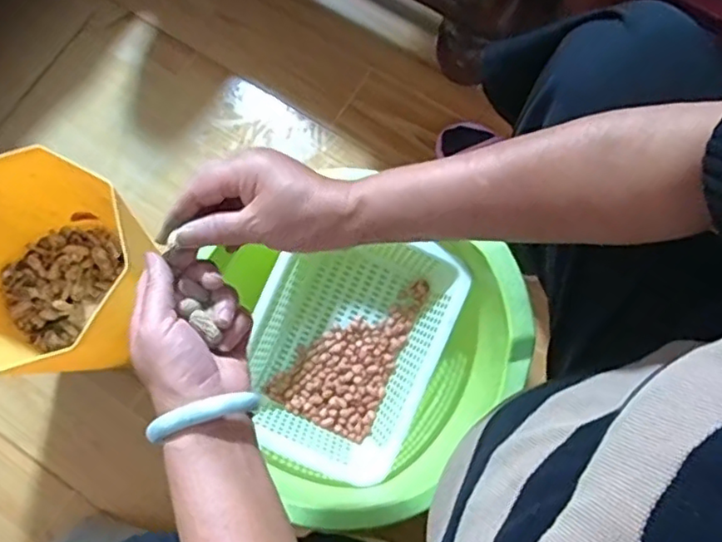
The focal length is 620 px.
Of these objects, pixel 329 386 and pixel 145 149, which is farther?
pixel 145 149

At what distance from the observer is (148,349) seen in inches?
15.43

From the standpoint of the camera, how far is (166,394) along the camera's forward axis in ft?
1.264

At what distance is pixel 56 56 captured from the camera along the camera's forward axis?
971 millimetres

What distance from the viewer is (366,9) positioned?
953 mm

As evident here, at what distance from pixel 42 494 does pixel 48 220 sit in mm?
350

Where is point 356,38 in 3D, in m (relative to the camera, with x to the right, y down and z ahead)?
(-0.007, -0.355, 0.943)

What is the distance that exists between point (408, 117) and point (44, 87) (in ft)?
1.870

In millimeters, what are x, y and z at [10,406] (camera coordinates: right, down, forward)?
(-462, 179, 814)

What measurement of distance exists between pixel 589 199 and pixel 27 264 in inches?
25.00

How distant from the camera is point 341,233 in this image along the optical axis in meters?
0.405

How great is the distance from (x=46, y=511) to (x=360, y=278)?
1.623 ft

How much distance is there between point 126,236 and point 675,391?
18.89 inches

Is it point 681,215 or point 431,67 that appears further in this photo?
point 431,67

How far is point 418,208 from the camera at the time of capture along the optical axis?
15.32 inches

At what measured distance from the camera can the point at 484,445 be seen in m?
0.429

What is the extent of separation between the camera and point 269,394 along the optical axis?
30.94 inches

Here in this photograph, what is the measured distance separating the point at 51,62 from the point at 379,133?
1.748ft

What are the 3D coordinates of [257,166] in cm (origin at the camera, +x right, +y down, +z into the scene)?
(-6.8, -6.8, 40.3)

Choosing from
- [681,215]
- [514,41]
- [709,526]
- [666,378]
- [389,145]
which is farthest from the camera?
[389,145]

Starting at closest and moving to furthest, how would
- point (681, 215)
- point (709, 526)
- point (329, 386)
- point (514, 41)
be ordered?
point (709, 526), point (681, 215), point (514, 41), point (329, 386)

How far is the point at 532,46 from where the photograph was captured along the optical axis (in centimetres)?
47.8

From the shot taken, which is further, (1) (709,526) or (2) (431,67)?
(2) (431,67)
